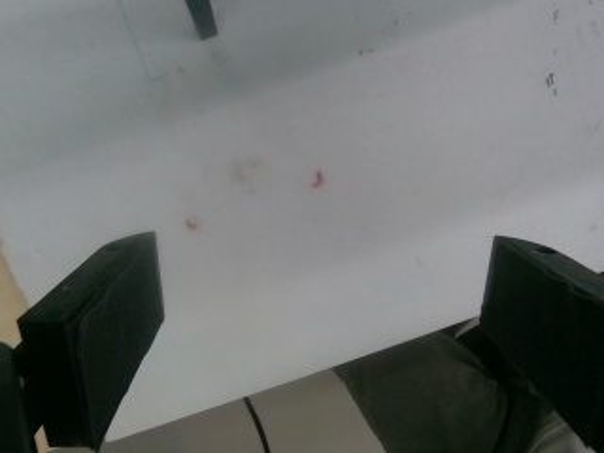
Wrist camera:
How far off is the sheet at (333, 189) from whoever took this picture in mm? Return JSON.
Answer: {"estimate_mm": 308}
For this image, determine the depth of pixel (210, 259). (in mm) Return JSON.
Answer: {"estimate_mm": 303}
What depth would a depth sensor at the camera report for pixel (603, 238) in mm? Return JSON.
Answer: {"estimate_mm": 349}
